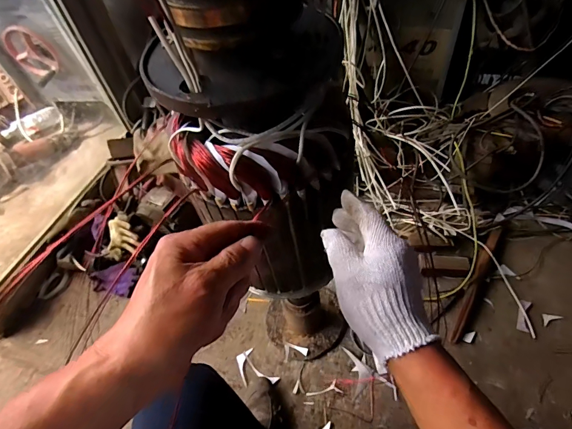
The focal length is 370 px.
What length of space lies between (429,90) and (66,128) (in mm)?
1426

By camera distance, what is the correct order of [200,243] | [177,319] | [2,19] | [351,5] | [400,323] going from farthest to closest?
1. [2,19]
2. [351,5]
3. [400,323]
4. [200,243]
5. [177,319]

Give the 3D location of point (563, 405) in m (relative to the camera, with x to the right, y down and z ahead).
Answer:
(0.612, 0.420, 0.776)

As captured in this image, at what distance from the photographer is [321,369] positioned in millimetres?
894

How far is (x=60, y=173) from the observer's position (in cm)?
146.6

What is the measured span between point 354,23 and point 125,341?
1099 mm

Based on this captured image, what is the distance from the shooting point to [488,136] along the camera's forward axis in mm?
1045

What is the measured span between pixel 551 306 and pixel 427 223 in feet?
1.21

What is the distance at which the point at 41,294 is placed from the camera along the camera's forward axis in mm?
1100

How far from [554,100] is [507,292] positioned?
592mm

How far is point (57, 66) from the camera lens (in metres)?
1.33

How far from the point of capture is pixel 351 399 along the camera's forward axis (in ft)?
2.77

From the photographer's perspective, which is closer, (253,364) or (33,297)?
(253,364)

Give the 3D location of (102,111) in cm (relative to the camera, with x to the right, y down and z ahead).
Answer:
(-72.7, -41.2, 151.2)

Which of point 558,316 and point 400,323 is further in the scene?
point 558,316

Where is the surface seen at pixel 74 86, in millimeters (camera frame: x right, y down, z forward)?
(-752, -456, 1362)

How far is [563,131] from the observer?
96.1 cm

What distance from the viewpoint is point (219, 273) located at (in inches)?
9.78

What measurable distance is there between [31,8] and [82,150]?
1.624ft

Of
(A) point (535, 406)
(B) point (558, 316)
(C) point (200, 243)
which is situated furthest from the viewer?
(B) point (558, 316)

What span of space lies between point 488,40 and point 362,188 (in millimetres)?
563

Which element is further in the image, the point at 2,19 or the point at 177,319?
the point at 2,19

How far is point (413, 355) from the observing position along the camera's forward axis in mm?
284
